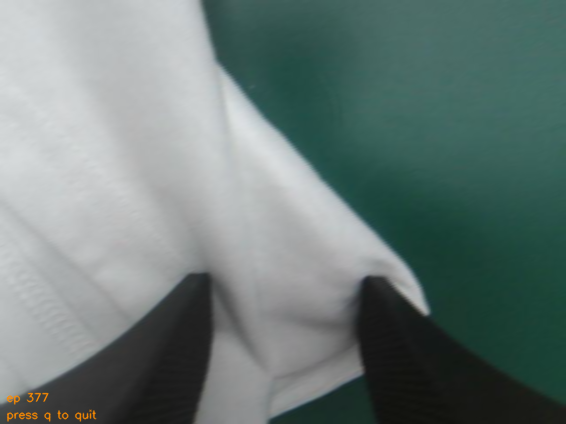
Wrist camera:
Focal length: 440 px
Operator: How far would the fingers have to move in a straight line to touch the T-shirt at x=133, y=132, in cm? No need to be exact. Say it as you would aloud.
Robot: six centimetres
